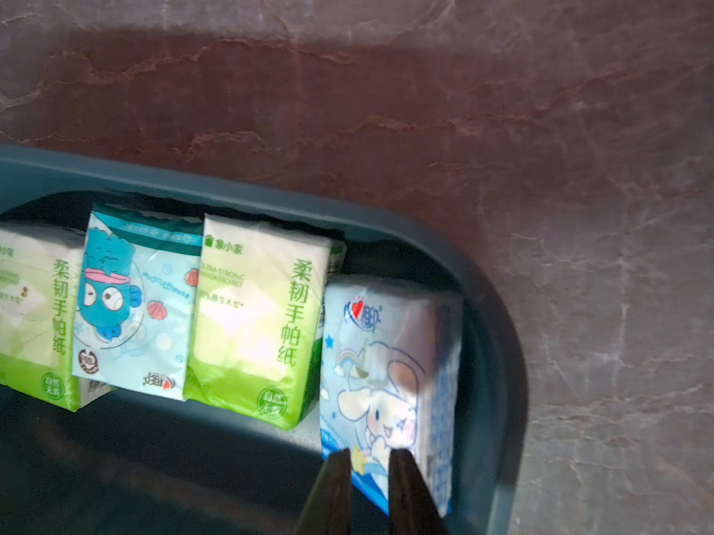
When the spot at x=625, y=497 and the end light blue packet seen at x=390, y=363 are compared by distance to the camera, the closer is the end light blue packet seen at x=390, y=363.
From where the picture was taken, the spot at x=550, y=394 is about 15.4 centimetres away.
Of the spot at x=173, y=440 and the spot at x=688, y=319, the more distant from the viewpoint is the spot at x=173, y=440.
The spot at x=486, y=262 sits 15.5 centimetres from the camera.
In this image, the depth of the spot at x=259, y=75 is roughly 16.8 centimetres.
